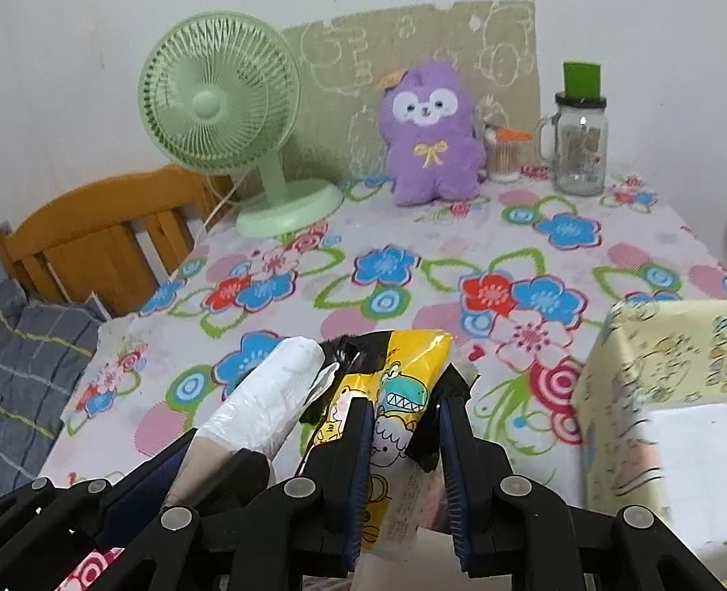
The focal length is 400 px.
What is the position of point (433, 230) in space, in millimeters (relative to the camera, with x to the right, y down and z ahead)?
(83, -78, 478)

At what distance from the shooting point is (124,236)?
2.614 ft

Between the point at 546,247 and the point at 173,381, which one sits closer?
the point at 173,381

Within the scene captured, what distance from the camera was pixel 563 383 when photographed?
0.262m

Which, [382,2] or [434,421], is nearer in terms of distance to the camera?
[434,421]

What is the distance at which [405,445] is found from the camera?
11.1cm

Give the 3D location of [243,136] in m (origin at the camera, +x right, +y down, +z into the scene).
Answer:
(-0.147, -0.190, 0.443)

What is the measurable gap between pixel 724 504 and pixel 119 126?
39.82 inches

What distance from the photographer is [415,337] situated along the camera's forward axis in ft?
0.427

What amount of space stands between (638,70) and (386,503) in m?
0.711

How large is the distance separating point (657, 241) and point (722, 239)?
468 mm

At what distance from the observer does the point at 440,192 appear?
525 millimetres

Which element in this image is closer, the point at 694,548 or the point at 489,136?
the point at 694,548

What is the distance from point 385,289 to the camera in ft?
1.309

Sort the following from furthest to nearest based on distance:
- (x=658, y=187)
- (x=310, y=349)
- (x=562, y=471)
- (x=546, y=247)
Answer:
1. (x=658, y=187)
2. (x=546, y=247)
3. (x=562, y=471)
4. (x=310, y=349)

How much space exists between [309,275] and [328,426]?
330 millimetres

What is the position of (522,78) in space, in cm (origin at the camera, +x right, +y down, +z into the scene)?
(24.0, -34.5, 53.1)

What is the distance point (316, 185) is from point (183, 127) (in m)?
0.249

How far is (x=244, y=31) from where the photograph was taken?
1.208 feet

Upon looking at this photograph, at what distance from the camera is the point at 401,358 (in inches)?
4.96

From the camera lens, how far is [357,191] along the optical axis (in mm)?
627

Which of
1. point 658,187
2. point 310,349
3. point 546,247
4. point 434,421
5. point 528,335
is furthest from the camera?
point 658,187

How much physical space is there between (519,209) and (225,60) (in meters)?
0.405
